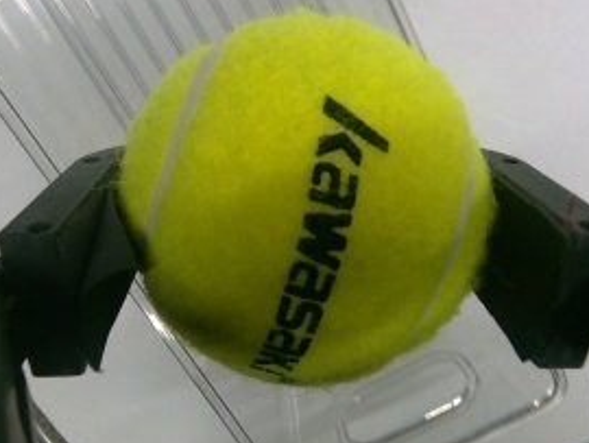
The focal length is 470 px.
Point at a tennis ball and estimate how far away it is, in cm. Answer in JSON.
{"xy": [304, 197], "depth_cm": 7.1}
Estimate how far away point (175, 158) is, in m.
0.08
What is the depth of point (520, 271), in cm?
8.8
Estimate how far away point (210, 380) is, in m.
0.22
